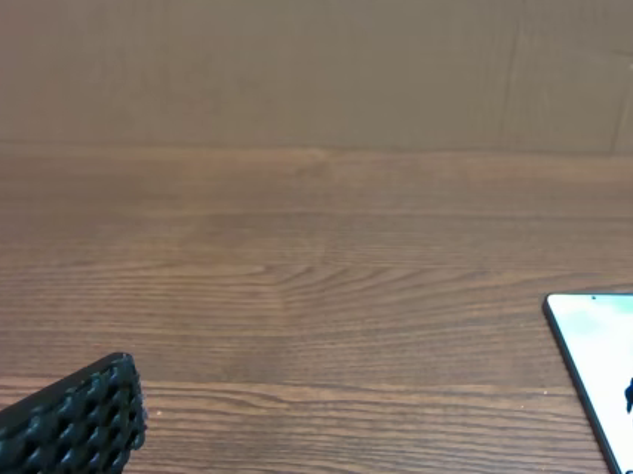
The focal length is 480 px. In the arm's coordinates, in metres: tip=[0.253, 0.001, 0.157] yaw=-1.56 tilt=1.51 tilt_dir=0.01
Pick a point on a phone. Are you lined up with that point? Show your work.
Phone: pixel (601, 323)
Going straight down, the gripper lands: below the image
Error right in the image ≈ 0.167 m
Error up in the image ≈ 0.188 m
Image right, in the arm's axes = (cos(yaw), sin(yaw)) = (cos(-1.56), sin(-1.56)) = (0.011, -1.000)
Image up, in the arm's axes = (-sin(yaw), cos(yaw)) = (1.000, 0.011)
Move = error right * image right + error up * image up = 0.167 * (0.011, -1.000) + 0.188 * (1.000, 0.011) = (0.190, -0.165) m
New position = tip + move = (0.253, 0.001) + (0.190, -0.165) = (0.443, -0.164) m
Distance to move = sqrt(0.190^2 + (-0.165)^2) = 0.252 m
Lined up (within 0.02 m)? 0.252 >= 0.02, so no
